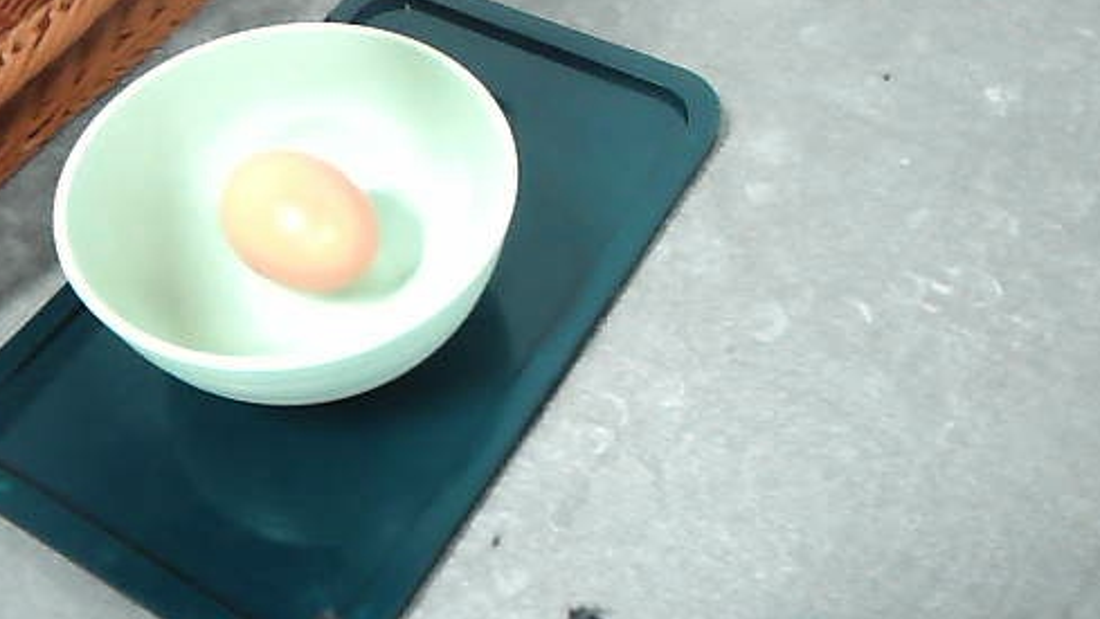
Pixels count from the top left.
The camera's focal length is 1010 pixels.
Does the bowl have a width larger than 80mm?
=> yes
